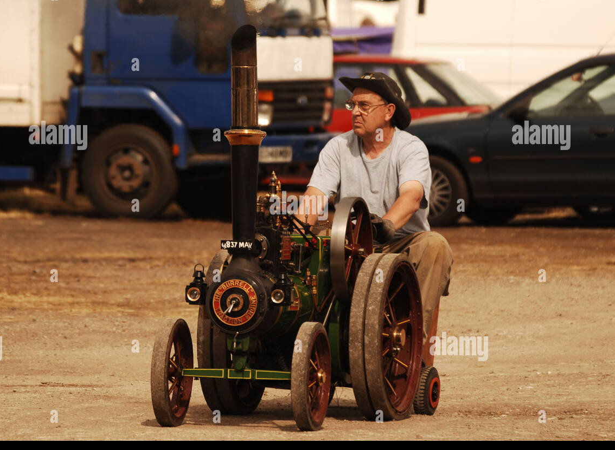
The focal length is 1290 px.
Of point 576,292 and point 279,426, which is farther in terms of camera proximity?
point 576,292

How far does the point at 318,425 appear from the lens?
18.7ft

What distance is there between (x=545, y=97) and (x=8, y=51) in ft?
21.4

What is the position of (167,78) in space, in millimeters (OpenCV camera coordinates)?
(-1658, -1738, 15256)

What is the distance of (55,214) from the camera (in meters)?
16.7

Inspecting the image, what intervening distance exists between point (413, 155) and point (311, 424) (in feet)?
5.40

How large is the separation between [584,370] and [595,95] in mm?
6427

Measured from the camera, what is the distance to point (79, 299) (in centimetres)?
1038

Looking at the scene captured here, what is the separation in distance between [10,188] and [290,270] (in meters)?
13.3

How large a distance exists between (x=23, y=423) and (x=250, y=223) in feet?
4.76

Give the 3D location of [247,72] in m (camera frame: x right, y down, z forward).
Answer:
(-0.26, -0.65, 5.45)

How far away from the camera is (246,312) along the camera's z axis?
5477 millimetres

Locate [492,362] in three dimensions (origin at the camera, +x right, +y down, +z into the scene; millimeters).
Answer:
(1155, 862, 8074)

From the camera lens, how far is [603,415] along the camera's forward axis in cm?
618

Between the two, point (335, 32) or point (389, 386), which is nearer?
point (389, 386)

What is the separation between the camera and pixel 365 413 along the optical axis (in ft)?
19.5

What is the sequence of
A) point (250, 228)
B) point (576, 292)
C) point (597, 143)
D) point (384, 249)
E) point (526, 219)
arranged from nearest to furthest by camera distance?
point (250, 228), point (384, 249), point (576, 292), point (597, 143), point (526, 219)

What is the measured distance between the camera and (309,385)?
5669mm

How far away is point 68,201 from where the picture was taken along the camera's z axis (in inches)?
644

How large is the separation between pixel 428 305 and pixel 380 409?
0.79 metres

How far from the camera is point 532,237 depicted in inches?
534

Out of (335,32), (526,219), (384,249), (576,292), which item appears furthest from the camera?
(335,32)
